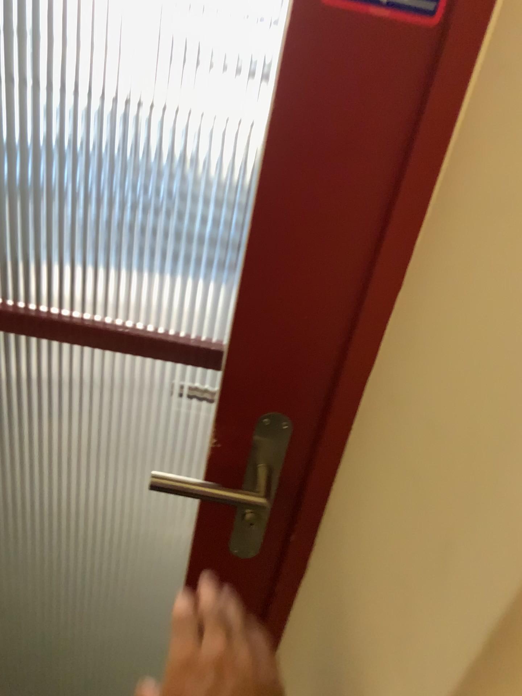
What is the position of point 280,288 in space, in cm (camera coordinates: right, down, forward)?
(2, -5, 55)

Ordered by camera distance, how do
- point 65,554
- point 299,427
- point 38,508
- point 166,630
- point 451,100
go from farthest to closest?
1. point 38,508
2. point 65,554
3. point 166,630
4. point 299,427
5. point 451,100

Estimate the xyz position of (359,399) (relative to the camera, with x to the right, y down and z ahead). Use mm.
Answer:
(98, 54, 583)

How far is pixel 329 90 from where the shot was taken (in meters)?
0.46

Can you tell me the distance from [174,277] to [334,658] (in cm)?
111

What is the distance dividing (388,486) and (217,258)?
947 millimetres

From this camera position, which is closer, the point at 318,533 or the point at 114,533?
the point at 318,533

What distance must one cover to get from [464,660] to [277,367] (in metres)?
0.35

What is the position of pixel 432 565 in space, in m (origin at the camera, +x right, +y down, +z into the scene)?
(0.10, 0.13, 0.33)

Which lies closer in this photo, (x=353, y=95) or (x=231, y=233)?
(x=353, y=95)

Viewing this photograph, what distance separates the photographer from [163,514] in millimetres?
1847

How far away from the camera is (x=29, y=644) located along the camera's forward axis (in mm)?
1433

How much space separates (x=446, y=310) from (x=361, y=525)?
212mm

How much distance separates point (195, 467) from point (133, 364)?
67 cm

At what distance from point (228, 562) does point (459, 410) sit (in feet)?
1.68

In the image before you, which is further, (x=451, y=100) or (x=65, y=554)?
(x=65, y=554)

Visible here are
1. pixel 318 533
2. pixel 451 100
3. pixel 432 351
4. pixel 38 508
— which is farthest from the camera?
pixel 38 508

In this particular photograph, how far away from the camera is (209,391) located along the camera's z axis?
6.74 feet

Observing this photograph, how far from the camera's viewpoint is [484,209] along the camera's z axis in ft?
1.16

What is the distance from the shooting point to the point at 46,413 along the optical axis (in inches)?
84.7

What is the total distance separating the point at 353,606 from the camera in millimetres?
470

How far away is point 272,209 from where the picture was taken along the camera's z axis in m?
0.51

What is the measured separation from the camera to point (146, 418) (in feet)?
7.32
